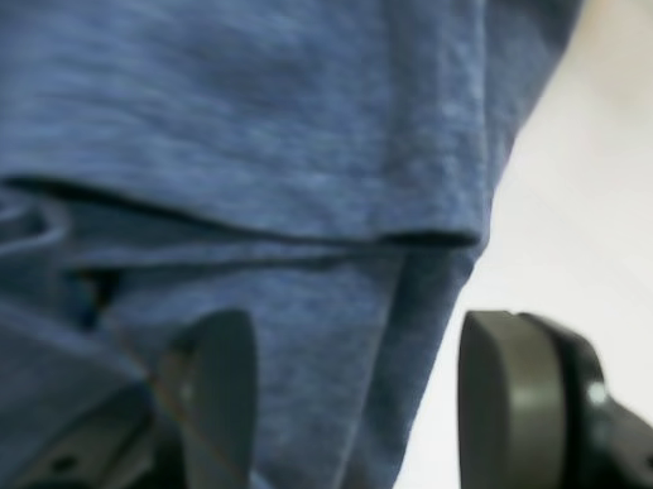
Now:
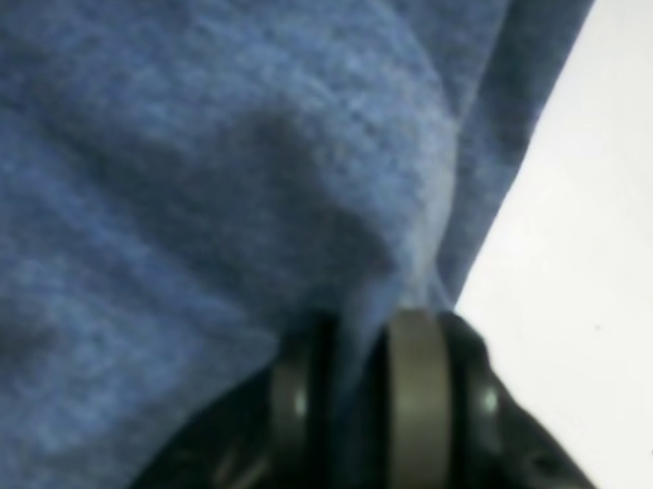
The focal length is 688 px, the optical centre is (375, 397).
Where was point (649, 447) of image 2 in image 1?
out of view
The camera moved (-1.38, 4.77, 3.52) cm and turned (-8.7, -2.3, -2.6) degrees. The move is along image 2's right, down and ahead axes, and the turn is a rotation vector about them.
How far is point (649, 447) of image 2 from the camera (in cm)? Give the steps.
Same point in image 1: out of view, so can't triangulate
Depth by eye ≈ 14.6 cm
